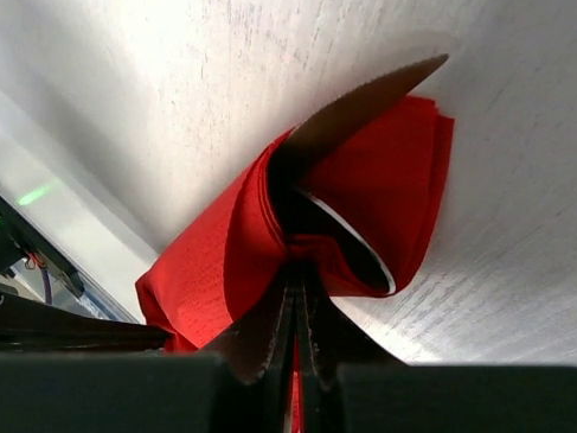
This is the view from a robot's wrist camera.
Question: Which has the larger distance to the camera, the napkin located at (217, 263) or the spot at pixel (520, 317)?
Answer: The napkin located at (217, 263), it's more distant.

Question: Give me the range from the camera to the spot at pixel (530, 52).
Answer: It's roughly 6.9 cm from the lens.

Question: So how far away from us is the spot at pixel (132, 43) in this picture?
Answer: The spot at pixel (132, 43) sits about 14.2 cm away.

